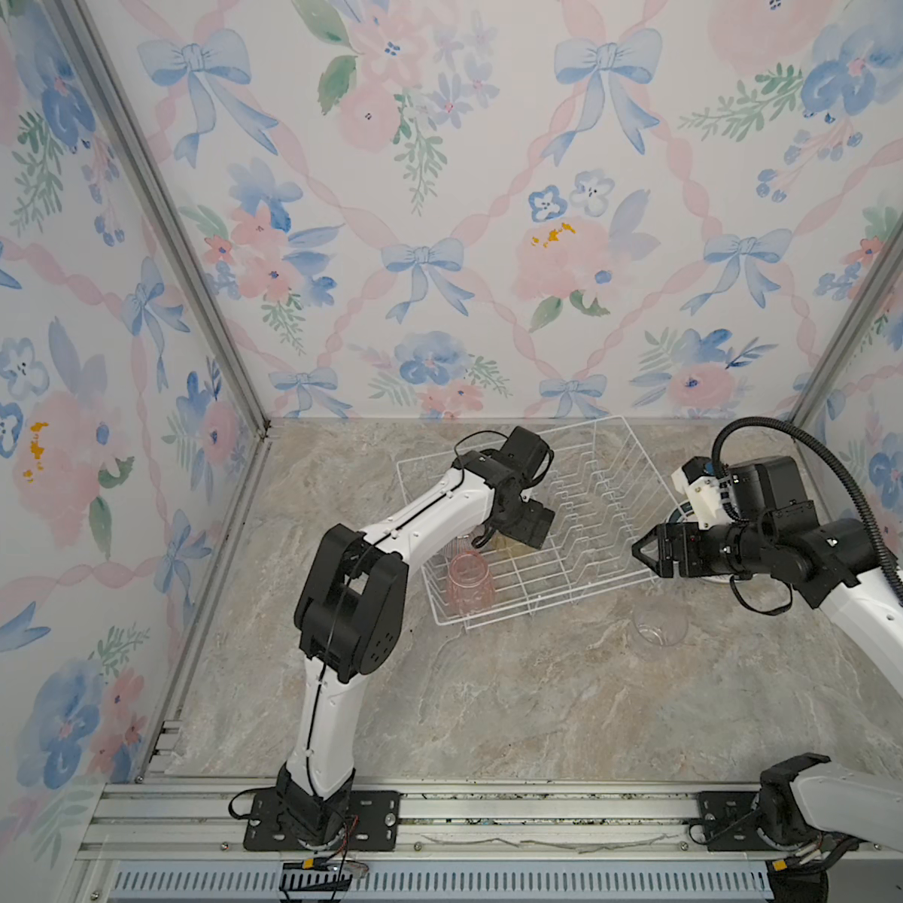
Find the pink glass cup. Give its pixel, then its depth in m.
(470, 588), 0.871 m
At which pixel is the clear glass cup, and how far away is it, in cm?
(658, 631), 92.5 cm
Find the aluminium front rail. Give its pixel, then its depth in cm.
(454, 846), 74.2 cm
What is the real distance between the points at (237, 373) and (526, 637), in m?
0.769
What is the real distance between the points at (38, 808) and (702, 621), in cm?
94.6
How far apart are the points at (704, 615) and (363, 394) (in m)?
0.804
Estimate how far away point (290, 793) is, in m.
0.656
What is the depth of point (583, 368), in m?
1.164
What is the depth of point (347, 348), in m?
1.124
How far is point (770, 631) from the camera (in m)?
0.933
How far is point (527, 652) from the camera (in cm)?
90.8
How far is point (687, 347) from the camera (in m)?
1.125
